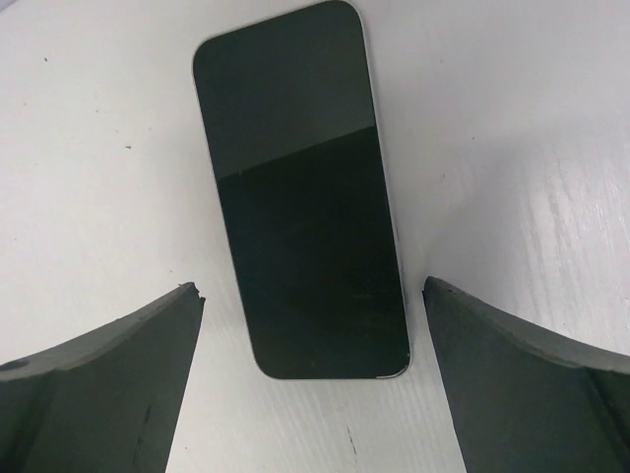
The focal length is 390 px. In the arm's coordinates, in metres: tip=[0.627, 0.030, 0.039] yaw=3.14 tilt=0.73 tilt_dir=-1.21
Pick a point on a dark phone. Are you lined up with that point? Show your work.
Dark phone: at (301, 197)
Going straight down, the gripper lands at: (321, 278)
Error right in the picture ≈ -0.008 m
Error up in the picture ≈ 0.034 m
Picture right, in the arm's axes = (cos(yaw), sin(yaw)) = (cos(3.14), sin(3.14)) = (-1.000, 0.002)
Picture up, in the arm's axes = (-sin(yaw), cos(yaw)) = (-0.002, -1.000)
Move = error right × picture right + error up × picture up = -0.008 × (-1.000, 0.002) + 0.034 × (-0.002, -1.000) = (0.008, -0.034) m
New position = tip + move = (0.627, 0.030) + (0.008, -0.034) = (0.635, -0.004) m
Length of the move = √(0.008² + (-0.034)²) = 0.035 m
Lined up (within 0.02 m)? 0.035 ≥ 0.02, so no
